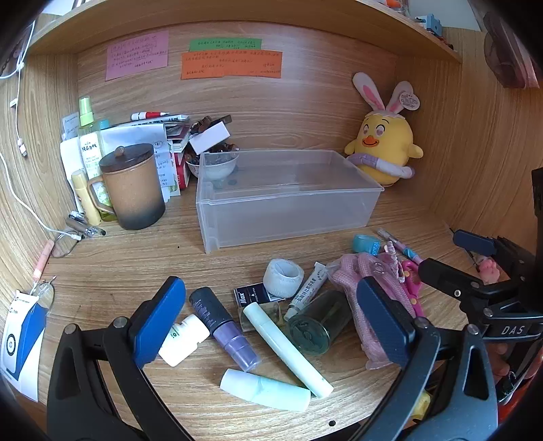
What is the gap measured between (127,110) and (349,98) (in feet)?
1.694

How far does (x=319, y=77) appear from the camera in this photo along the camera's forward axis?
1.268 ft

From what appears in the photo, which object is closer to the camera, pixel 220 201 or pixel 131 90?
pixel 220 201

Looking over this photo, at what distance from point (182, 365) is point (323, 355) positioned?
129 millimetres

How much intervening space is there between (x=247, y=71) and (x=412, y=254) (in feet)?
1.481

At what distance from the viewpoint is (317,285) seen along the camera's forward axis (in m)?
0.212

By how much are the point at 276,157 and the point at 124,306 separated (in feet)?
1.095

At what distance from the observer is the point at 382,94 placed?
0.426 m

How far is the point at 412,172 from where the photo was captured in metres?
0.368

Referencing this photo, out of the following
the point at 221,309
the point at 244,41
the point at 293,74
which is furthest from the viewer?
the point at 293,74

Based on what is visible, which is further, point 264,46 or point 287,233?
point 264,46

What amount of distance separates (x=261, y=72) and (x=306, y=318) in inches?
17.33

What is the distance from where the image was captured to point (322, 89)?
0.406m

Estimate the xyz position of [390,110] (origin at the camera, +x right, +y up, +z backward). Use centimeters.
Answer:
(28.1, 25.7, -38.2)

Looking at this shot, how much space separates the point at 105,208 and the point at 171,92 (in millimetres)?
263

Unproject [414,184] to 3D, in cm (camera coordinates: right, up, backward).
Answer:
(35.7, 8.7, -42.6)

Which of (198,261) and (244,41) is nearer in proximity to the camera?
(198,261)

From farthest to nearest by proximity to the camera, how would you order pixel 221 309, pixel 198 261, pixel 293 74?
pixel 293 74
pixel 198 261
pixel 221 309

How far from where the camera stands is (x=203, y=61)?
1.029 feet

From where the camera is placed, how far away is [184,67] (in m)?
0.310

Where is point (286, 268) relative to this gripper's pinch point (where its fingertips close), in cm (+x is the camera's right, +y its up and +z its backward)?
(1.7, -1.8, -8.6)

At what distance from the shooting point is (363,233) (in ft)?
1.003

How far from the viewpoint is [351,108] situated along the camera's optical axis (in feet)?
1.462

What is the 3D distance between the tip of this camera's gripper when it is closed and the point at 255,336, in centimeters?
8.8

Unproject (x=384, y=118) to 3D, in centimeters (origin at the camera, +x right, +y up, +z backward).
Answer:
(24.9, 22.2, -37.0)

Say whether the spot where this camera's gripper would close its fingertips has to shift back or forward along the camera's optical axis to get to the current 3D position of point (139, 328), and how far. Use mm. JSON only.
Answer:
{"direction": "back", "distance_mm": 71}

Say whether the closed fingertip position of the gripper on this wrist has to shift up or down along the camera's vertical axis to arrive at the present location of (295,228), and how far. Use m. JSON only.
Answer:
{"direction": "up", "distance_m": 0.022}
